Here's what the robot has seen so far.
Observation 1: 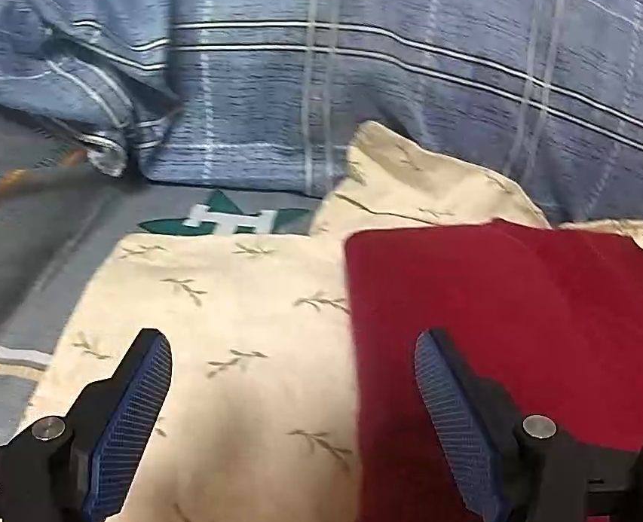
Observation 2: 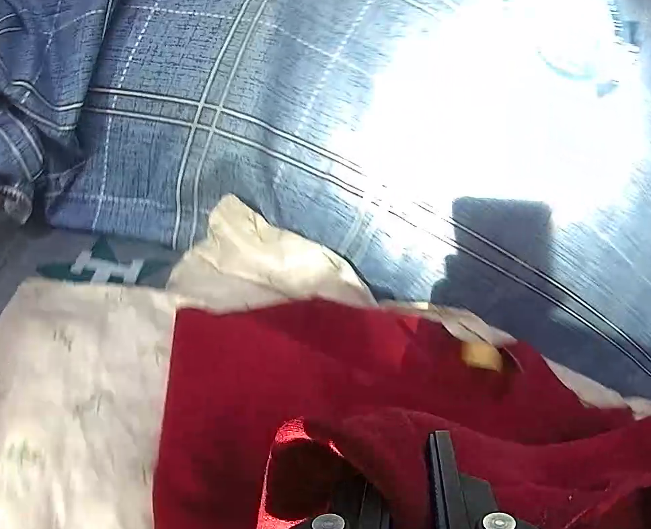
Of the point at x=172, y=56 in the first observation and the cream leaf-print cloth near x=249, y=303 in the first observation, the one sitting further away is the point at x=172, y=56 in the first observation.
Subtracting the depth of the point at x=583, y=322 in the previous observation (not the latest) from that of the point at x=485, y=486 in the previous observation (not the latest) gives -12.6 cm.
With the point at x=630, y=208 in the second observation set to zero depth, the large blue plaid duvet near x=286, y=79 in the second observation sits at -5.8 cm.
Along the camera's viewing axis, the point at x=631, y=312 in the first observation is 20.7 cm out.
